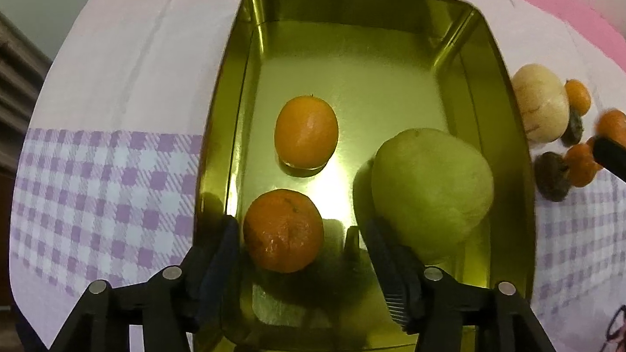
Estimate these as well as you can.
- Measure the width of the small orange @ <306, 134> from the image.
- 3.4 cm
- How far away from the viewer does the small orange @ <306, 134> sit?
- 13.7 cm
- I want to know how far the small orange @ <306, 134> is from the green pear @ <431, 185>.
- 6.8 cm
